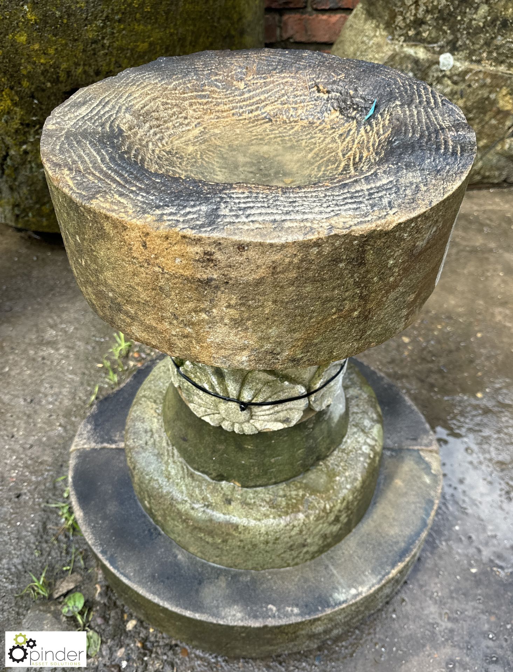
(1) Do you think the carved stone bowl or the round stone base seen at (255, 593) is closer to the camera?
Solution: carved stone bowl
(2) Estimate how far from the lens the small green weed seen at (82, 620) is. I need it in cm. Just the number.
Solution: 117.9
(3) What depth would a depth sensor at the camera report for pixel (322, 253) in cm? Just the number.
Solution: 80.0
(4) Which has the larger distance to the camera, pixel (386, 268) or pixel (177, 500)?
Solution: pixel (177, 500)
(5) Give me the depth of the carved sunflower decoration. I need it in cm. Just the number.
Solution: 102.6
